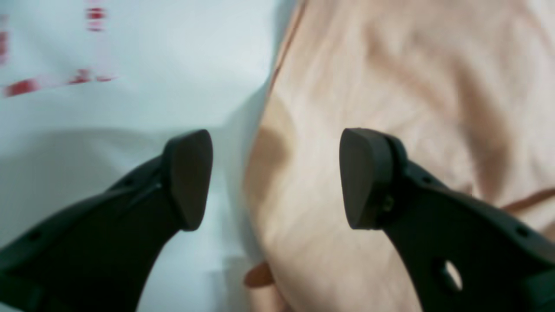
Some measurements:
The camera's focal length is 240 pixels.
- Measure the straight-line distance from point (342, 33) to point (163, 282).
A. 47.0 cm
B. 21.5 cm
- B
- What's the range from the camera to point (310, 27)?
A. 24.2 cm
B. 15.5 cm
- B
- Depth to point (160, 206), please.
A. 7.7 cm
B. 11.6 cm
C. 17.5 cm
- A
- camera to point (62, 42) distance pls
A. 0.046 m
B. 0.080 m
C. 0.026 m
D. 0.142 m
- D
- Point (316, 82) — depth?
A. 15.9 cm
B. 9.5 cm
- A
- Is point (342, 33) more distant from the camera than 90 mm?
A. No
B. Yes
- B
